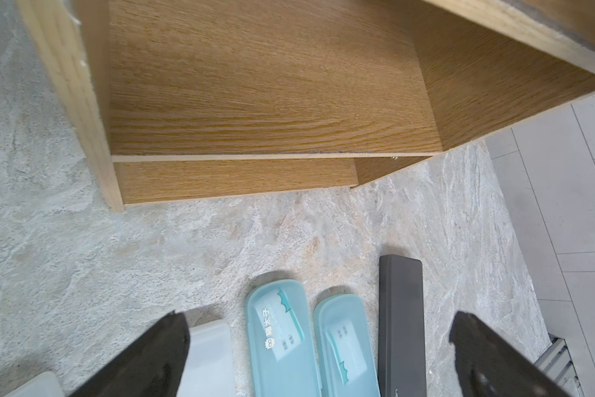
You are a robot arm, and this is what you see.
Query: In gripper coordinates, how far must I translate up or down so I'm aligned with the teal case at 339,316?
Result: Go 245 mm down.
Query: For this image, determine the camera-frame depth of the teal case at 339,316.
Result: Around 368 mm.
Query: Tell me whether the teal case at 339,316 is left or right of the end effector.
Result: That's right.
